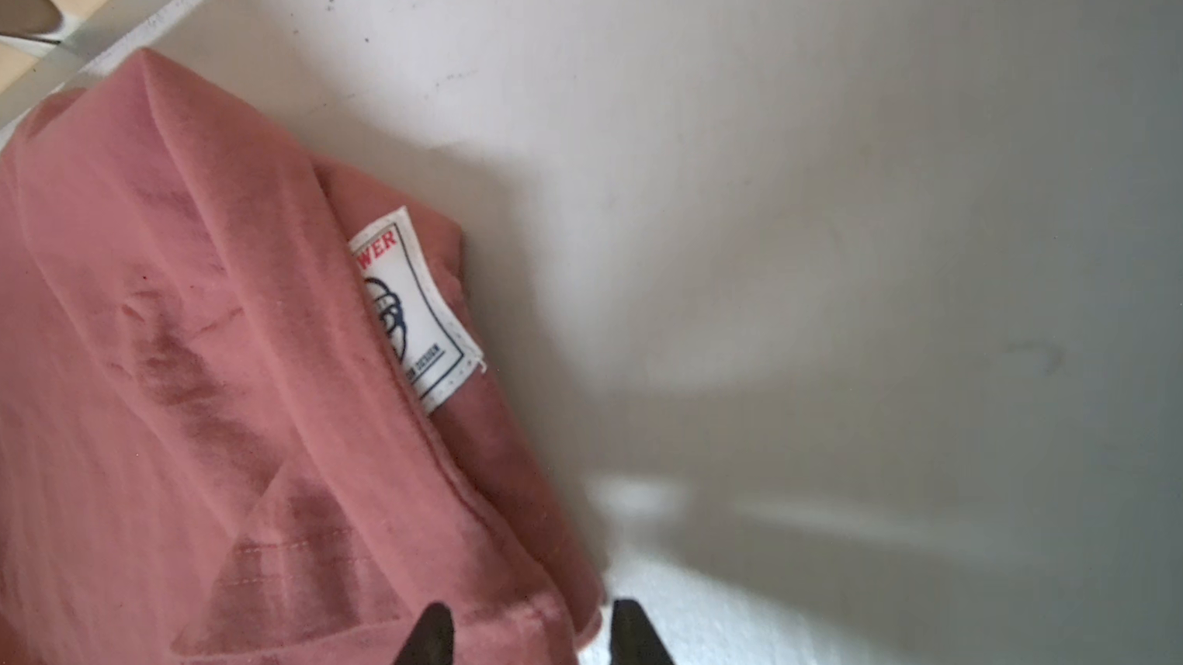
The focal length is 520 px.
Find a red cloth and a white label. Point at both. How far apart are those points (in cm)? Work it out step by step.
Red cloth: at (203, 364), depth ≈ 16.7 cm
White label: at (431, 341), depth ≈ 10.7 cm
Difference in the image plane ≈ 8.5 cm
Depth difference = 16.7 − 10.7 = 6.0 cm
Distance = √(difference in the image plane² + depth difference²) = √(8.5² + 6.0²) = 10.4 cm
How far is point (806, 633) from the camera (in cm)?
9.4
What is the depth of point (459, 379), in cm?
10.5
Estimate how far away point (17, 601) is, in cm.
29.9
